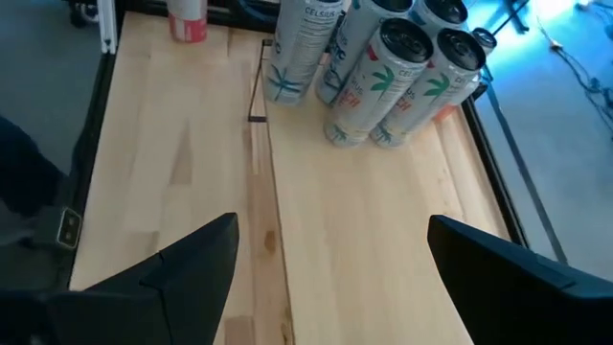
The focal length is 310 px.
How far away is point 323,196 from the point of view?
1.190ft

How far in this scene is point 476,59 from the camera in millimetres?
299

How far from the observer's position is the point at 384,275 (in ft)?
1.127

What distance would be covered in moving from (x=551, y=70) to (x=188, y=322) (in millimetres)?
3398

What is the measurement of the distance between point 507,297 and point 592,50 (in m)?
4.095

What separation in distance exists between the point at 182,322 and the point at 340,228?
292 mm

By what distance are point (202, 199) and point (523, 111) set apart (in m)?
2.537

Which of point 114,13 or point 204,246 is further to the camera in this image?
point 114,13

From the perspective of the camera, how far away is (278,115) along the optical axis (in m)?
0.394

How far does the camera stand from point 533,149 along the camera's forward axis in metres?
2.111

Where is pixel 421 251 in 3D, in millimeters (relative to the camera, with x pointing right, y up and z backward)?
(131, -95, -370)

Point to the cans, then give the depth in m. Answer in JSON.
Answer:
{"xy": [383, 67], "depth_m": 0.281}

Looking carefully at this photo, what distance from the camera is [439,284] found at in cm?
35.9

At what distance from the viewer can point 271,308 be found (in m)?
0.429

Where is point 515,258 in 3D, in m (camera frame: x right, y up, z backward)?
(0.048, -0.020, -0.072)

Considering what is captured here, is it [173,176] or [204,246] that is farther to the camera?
[173,176]

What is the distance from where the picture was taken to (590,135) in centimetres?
236.9

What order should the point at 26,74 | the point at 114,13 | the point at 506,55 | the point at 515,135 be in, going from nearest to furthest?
the point at 114,13
the point at 26,74
the point at 515,135
the point at 506,55
